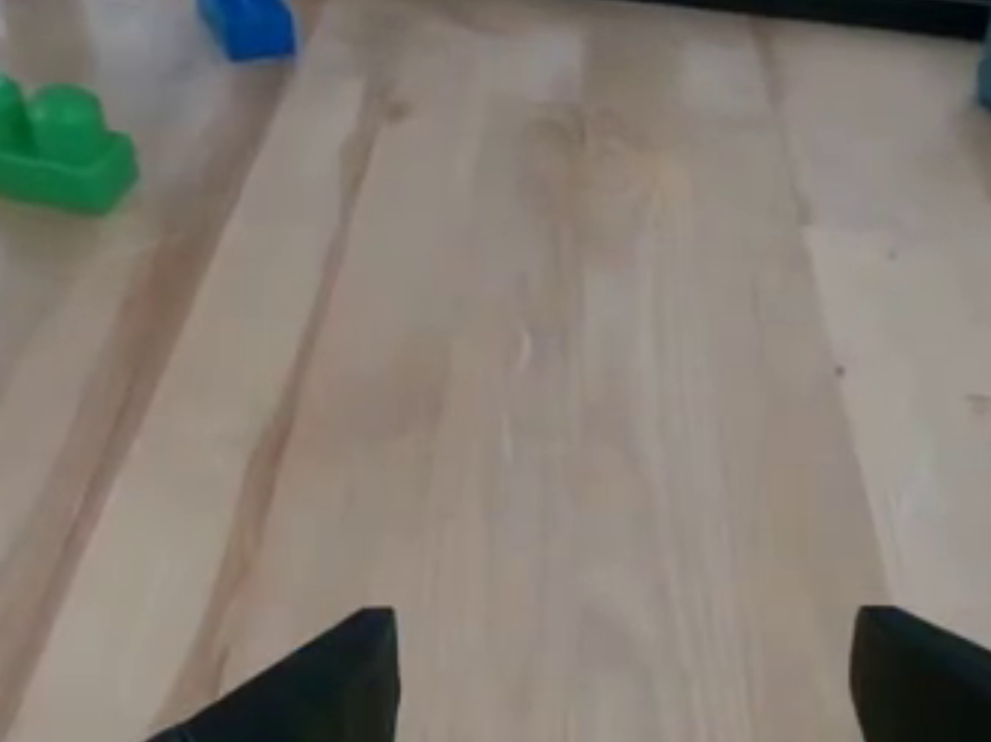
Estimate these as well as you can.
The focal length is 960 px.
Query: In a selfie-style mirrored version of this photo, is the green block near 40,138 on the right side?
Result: yes
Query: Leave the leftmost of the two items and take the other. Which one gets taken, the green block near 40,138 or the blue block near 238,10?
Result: the blue block
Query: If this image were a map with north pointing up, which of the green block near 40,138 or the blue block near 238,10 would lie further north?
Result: the blue block
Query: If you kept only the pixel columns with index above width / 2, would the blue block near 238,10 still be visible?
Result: no
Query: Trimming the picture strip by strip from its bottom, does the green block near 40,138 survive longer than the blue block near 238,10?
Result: no
